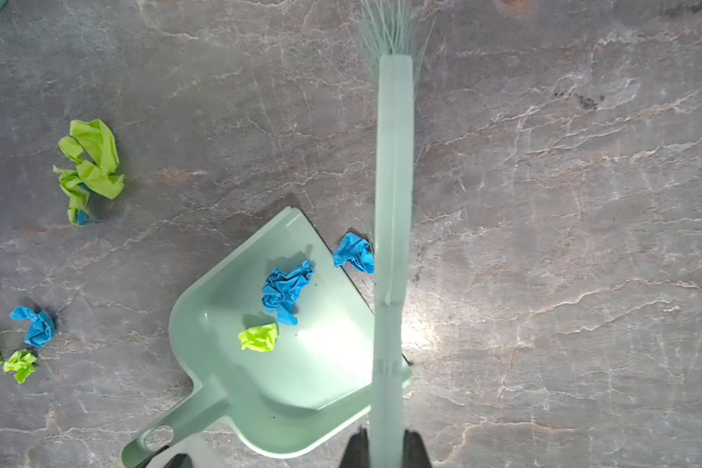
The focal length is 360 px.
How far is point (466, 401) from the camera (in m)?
0.27
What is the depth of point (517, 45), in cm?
20.7
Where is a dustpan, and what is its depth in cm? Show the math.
Position in the image: (287, 395)
Edges: (180, 297), (303, 453)
Size in the image = √((303 - 180)² + (453 - 297)²) = 199 px
True size ≈ 14.4 cm
Depth = focal length · true size / size in the image = 360 · 14.4 / 199 = 26.1 cm
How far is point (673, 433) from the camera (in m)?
0.26
